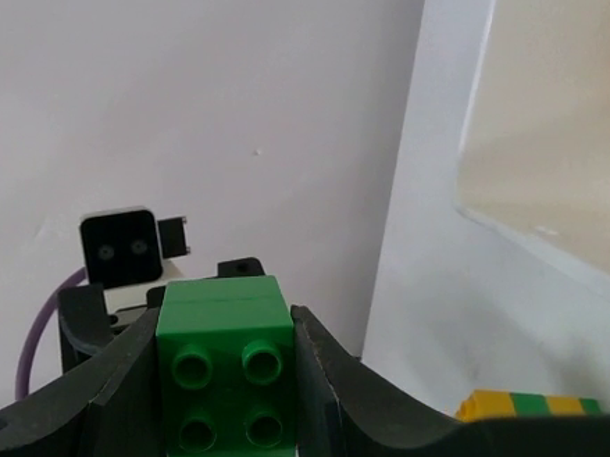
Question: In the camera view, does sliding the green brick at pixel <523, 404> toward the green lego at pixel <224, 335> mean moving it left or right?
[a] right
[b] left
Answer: b

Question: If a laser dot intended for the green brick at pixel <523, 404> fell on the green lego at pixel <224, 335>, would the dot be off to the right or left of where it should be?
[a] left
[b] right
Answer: a

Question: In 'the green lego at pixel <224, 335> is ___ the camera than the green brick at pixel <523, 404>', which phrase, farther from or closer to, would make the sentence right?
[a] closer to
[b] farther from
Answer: a

